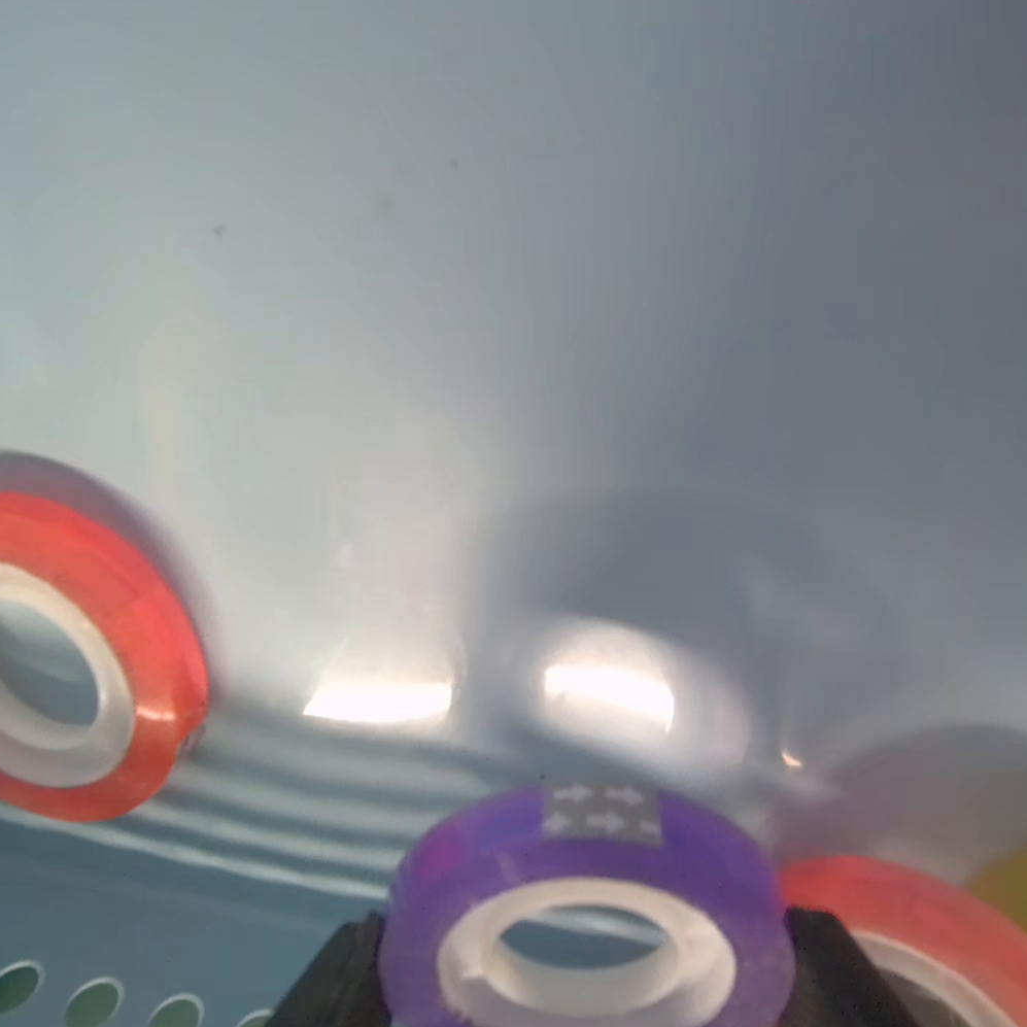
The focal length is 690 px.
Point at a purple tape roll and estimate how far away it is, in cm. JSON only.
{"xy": [611, 846], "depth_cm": 7.3}
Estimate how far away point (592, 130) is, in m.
0.08
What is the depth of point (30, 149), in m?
0.08
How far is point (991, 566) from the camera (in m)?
0.09
